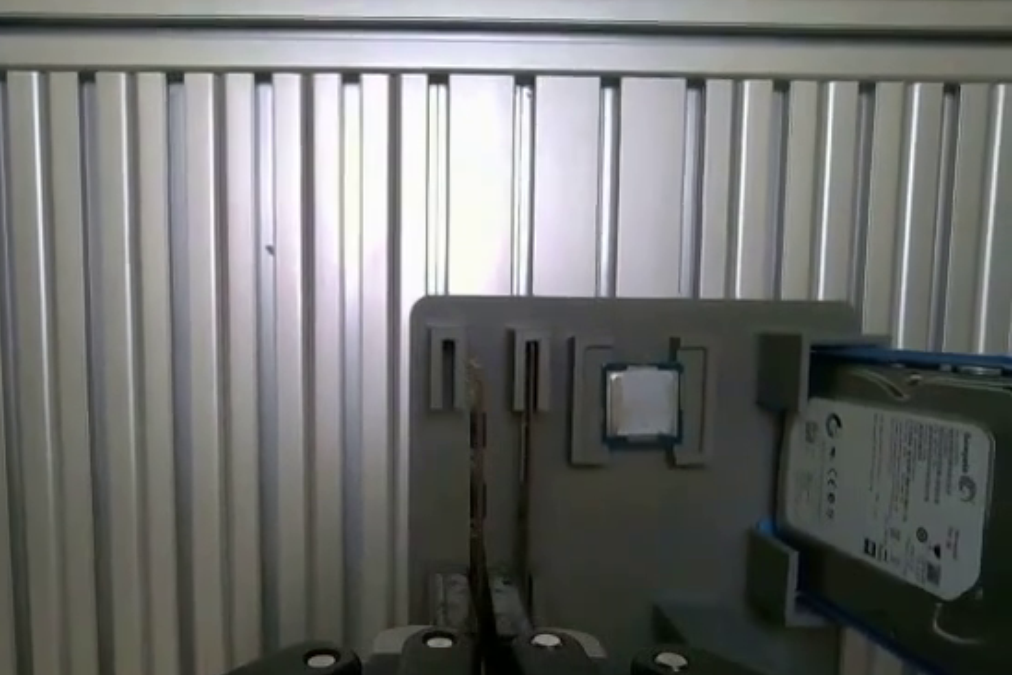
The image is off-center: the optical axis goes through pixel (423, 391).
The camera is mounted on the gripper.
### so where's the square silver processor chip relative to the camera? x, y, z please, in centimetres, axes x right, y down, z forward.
[9.6, 0.1, 32.1]

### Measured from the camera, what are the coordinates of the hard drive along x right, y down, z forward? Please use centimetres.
[16.7, 2.9, 25.6]

